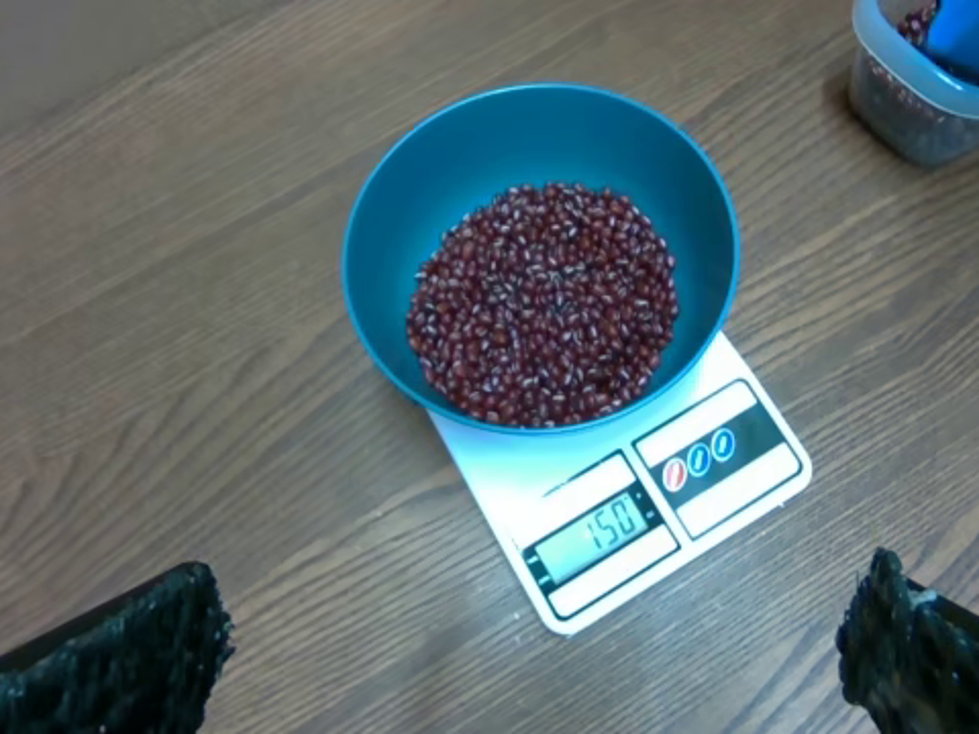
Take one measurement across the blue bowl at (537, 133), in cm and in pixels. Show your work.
Real size: about 16.9 cm
Edges: (343, 258), (739, 258)
Size in the image = 739 - 343 = 396 px
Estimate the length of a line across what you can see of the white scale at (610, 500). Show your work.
Real size: about 15.1 cm
Edges: (494, 529), (756, 378)
Size in the image = sqrt((756 - 494)^2 + (529 - 378)^2) = 302 px
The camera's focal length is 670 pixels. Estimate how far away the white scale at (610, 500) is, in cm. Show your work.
Depth = focal length * real size / size in the image = 670 * 15.1 / 302 = 33.5 cm
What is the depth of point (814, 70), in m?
0.431
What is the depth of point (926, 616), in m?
0.080
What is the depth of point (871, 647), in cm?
9.3
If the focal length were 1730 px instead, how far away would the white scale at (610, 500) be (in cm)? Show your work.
Depth = focal length * real size / size in the image = 1730 * 15.1 / 302 = 86.5 cm
